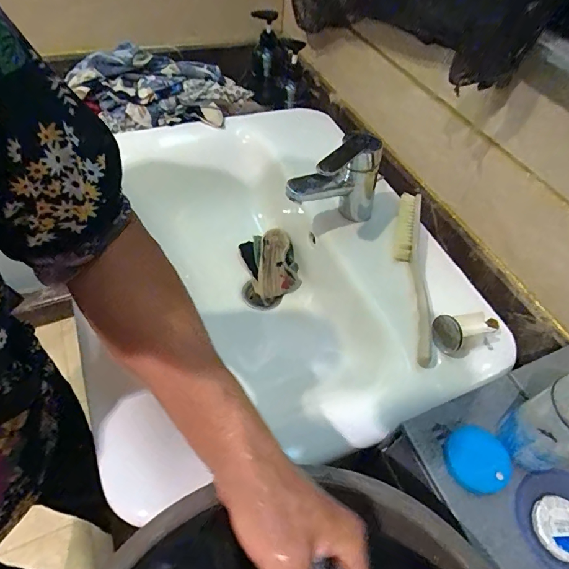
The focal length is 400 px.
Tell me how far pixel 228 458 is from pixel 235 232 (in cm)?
47.3

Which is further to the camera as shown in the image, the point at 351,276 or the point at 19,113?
the point at 351,276

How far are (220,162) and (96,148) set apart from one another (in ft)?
1.292

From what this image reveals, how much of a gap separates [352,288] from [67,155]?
36.2 cm

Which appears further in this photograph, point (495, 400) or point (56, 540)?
point (56, 540)

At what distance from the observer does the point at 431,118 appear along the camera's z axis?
589 mm

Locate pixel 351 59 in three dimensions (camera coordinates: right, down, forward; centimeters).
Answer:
(12.0, -40.2, 72.1)

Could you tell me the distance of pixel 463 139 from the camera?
1.834 ft

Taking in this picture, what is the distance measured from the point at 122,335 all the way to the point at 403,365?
27.9 centimetres

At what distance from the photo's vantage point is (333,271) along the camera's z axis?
0.556 metres

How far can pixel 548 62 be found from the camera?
36.0cm

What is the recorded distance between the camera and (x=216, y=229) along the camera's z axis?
66.0 centimetres

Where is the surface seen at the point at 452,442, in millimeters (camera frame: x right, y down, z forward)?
(137, 129, 329)

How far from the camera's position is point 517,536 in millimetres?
291

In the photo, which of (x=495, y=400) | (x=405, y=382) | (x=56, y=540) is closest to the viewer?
(x=495, y=400)

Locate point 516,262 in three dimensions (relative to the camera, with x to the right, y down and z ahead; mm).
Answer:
(318, -30, 554)

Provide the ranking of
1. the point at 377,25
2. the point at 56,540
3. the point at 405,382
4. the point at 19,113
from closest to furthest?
the point at 19,113, the point at 405,382, the point at 377,25, the point at 56,540

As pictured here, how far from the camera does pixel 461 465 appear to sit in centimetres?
32.0

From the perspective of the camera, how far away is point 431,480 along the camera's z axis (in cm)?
31.6

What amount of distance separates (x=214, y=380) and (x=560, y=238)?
43.0cm

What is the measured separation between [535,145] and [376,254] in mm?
207

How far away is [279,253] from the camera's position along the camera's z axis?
25.01 inches

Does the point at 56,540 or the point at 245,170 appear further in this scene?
the point at 56,540
